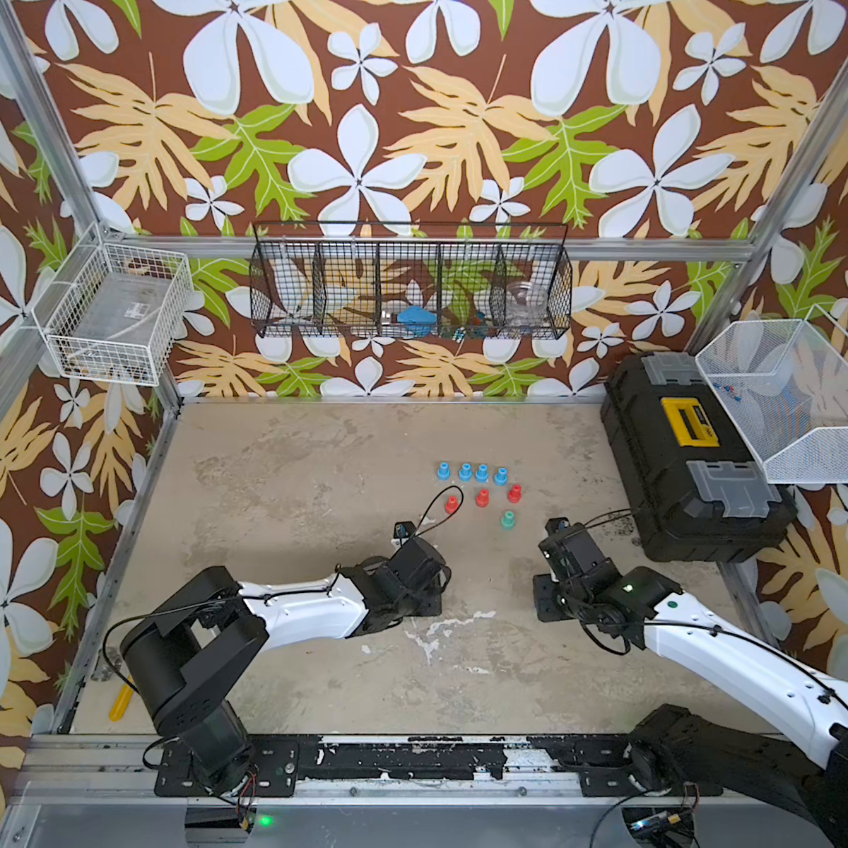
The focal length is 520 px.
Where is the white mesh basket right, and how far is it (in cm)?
(810, 405), 83.5 cm
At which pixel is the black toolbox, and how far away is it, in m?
(673, 442), 0.923 m
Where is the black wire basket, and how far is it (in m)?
(350, 280), 0.989 m
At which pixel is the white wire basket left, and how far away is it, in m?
(111, 314), 0.870 m
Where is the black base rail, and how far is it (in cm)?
(357, 764), 76.7 cm
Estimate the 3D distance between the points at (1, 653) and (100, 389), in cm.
47.3
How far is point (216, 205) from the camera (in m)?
0.907
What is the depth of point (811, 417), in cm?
83.2
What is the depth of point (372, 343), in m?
1.153
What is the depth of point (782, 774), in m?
0.502
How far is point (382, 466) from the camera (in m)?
1.111
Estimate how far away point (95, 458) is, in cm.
95.5
